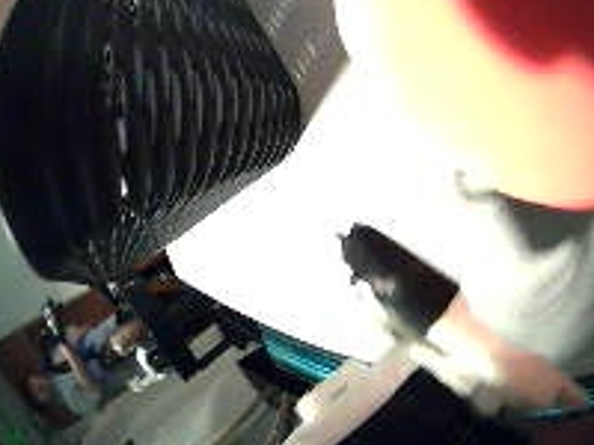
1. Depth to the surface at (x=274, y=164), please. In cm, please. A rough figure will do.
14 cm
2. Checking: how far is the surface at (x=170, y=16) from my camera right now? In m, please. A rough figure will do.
0.06 m
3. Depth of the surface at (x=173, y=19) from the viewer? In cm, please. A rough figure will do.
6 cm
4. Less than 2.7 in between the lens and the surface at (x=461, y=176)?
no
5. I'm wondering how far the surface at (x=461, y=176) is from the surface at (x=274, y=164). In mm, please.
106 mm
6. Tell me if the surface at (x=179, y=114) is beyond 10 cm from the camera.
no
